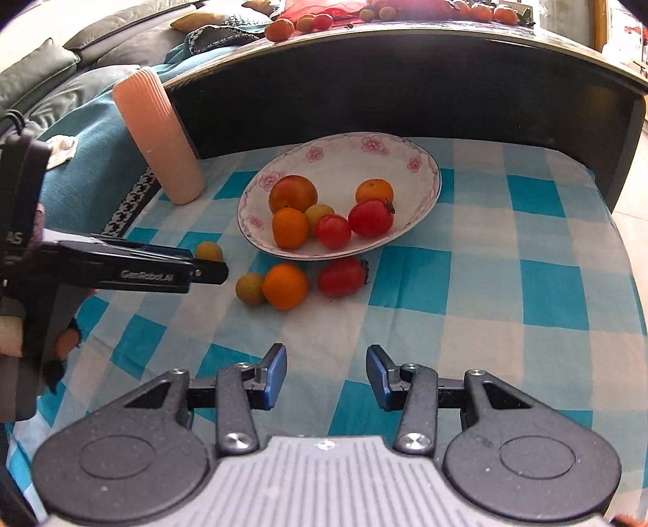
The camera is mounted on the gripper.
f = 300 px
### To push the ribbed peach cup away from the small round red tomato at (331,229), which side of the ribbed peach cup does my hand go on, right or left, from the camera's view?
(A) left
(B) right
B

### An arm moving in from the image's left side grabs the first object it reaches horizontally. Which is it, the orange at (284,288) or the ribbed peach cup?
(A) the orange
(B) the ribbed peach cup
B

